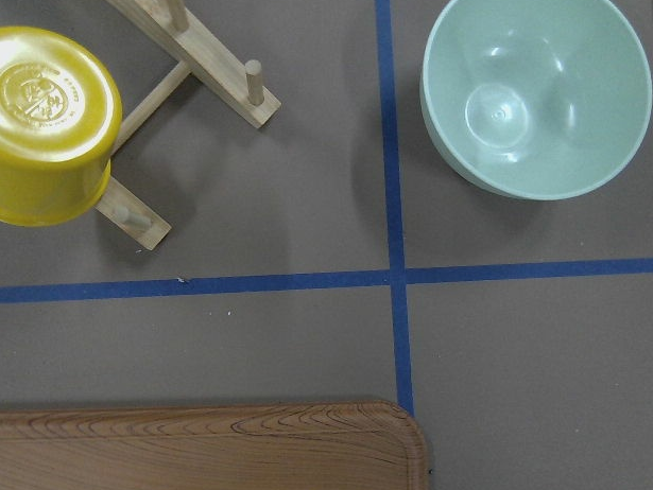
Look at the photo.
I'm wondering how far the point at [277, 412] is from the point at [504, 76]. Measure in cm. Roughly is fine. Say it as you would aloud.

Twenty-five centimetres.

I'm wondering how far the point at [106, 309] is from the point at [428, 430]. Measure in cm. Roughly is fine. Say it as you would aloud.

Twenty-one centimetres.

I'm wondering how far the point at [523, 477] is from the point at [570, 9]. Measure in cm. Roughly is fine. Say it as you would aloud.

Twenty-nine centimetres.

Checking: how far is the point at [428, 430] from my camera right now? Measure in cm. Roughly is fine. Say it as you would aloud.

Thirty-one centimetres.

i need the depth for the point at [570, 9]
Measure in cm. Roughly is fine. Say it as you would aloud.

Twenty-nine centimetres.

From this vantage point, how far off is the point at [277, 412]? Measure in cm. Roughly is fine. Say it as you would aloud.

Twenty-nine centimetres.

